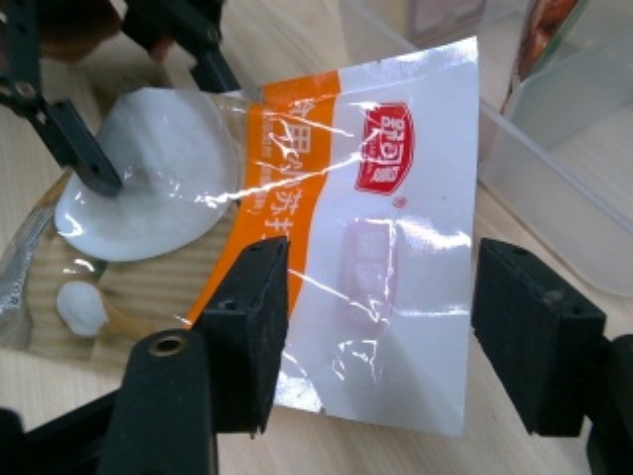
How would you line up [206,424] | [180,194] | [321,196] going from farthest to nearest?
1. [180,194]
2. [321,196]
3. [206,424]

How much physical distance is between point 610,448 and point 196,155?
17.6cm

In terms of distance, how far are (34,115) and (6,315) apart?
0.093 m

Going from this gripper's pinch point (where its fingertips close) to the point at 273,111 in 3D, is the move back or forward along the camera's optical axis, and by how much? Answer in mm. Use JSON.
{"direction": "forward", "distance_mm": 72}

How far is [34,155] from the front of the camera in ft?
0.844

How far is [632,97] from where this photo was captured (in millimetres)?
226

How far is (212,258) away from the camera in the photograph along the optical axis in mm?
183

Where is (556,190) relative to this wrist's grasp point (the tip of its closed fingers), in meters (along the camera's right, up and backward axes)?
(0.075, 0.026, -0.043)

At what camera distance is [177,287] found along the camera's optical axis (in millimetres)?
182

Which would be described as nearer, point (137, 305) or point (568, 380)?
point (568, 380)

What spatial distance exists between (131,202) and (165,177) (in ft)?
0.064

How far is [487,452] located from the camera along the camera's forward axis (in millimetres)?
148

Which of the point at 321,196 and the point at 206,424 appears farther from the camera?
the point at 321,196

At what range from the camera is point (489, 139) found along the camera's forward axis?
6.97 inches

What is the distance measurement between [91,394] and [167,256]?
6.3cm

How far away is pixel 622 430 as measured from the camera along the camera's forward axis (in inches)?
2.39

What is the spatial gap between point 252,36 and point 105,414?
286 millimetres

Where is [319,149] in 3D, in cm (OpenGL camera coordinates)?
(0.1, 3.6, -17.7)

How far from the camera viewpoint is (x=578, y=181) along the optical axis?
0.146 metres

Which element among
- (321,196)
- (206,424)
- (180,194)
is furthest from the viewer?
(180,194)

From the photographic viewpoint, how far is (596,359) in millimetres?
67

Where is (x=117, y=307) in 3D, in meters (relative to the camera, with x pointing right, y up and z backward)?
(-0.083, -0.029, -0.183)

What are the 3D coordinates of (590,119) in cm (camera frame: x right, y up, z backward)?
(14.5, 6.2, -21.8)

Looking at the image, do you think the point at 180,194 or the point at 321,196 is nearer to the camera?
the point at 321,196

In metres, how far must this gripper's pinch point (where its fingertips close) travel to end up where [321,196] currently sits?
0.066

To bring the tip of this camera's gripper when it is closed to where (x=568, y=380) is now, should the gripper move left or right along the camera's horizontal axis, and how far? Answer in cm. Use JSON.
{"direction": "right", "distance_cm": 2.7}

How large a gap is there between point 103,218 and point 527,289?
183 mm
